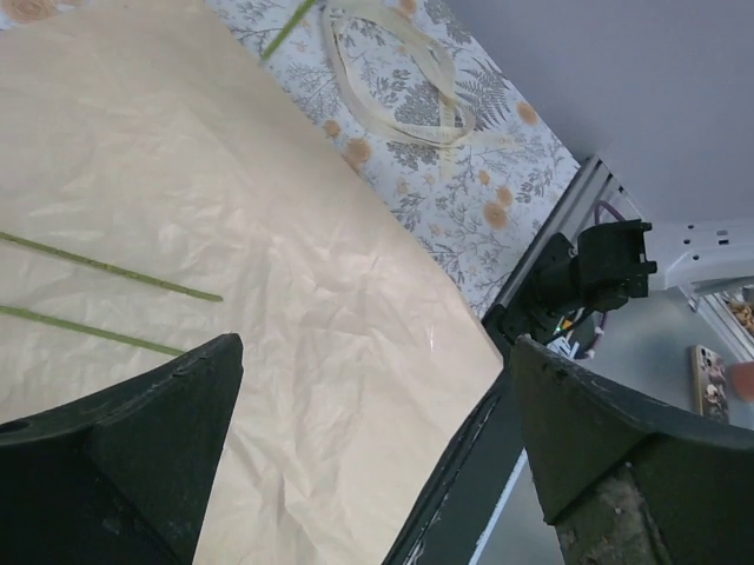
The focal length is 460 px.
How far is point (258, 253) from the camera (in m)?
0.435
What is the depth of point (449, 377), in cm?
49.2
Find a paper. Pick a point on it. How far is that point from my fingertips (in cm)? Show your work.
Where the fingertips would meet: at (372, 346), depth ≈ 14.9 cm
Paper: at (158, 158), depth ≈ 41.4 cm
Forward = object depth - fingertip depth = 41.4 - 14.9 = 26.5 cm
Right of the fingertips ≈ -19.8 cm
Down from the fingertips ≈ -13.6 cm
Distance = √(forward² + right² + down²) = √(26.5² + (-19.8)² + (-13.6)²) = 35.8 cm
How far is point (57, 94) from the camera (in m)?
0.389
